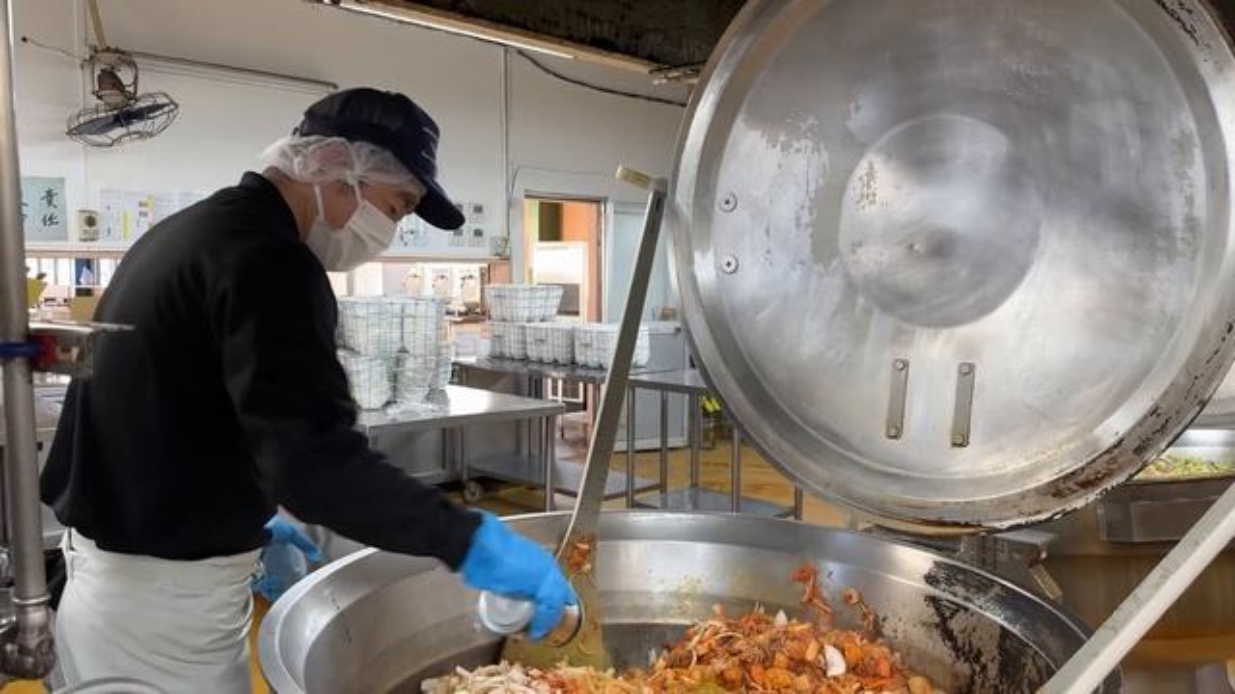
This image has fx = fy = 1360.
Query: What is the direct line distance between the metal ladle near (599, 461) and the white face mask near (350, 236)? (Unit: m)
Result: About 0.64 meters apart.
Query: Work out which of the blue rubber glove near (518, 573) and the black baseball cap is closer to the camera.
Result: The blue rubber glove is the nearer one.
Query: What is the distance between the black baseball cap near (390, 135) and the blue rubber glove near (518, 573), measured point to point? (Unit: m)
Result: Somewhere around 0.78 meters.
